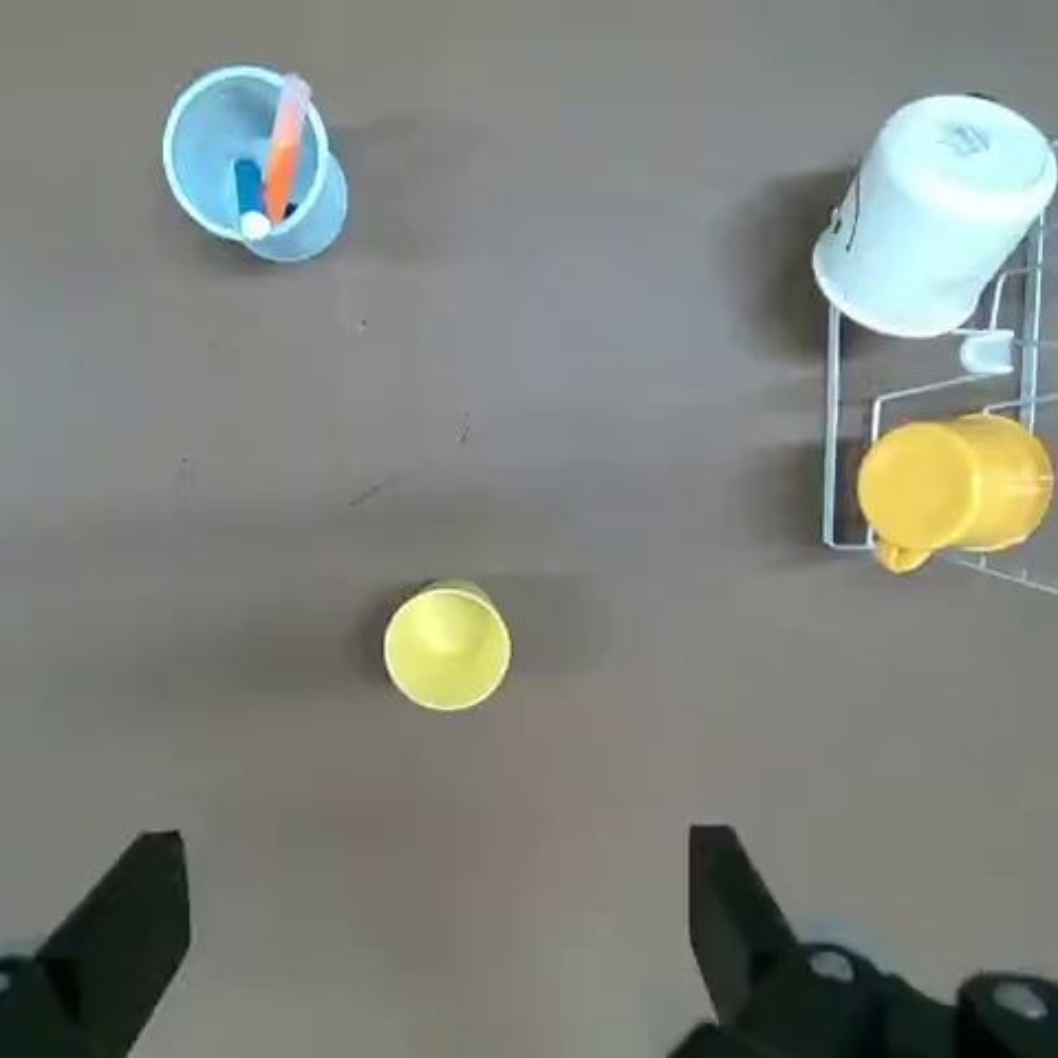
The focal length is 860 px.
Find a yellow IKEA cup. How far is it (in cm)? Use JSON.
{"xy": [446, 646], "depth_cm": 56.0}
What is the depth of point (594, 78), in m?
0.539
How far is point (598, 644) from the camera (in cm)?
60.0
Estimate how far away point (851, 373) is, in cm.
56.3
